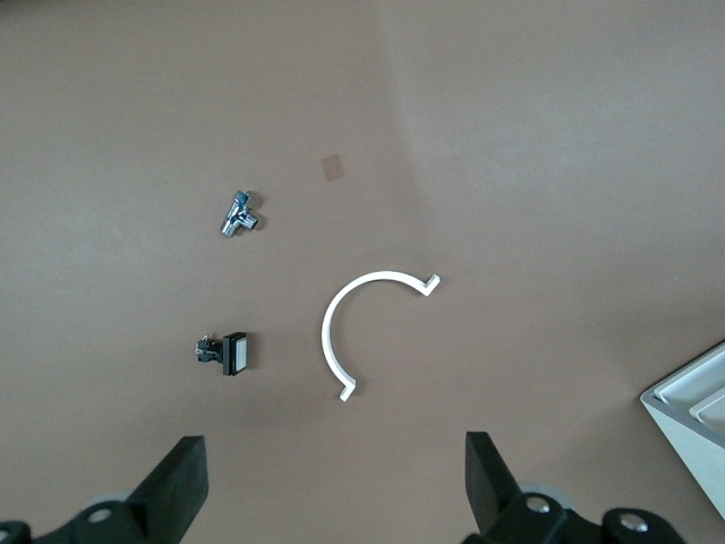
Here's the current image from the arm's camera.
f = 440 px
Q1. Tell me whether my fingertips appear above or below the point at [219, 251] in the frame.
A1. below

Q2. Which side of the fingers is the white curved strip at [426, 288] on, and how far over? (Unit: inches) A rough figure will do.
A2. right: 3

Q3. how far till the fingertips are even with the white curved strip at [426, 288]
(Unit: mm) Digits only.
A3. 384

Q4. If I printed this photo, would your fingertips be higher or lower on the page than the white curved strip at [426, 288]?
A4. lower

